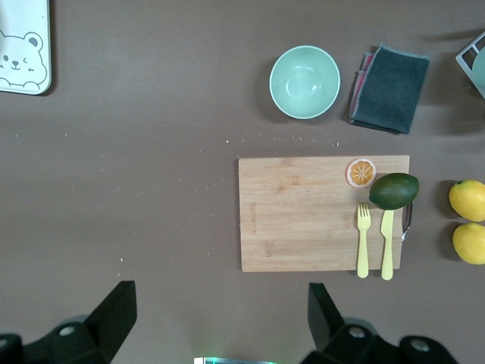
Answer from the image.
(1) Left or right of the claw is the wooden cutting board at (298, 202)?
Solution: right
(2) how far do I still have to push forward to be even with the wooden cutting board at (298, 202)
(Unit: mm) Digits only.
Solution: 412
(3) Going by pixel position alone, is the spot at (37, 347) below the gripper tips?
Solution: yes
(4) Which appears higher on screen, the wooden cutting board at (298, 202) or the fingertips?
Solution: the wooden cutting board at (298, 202)
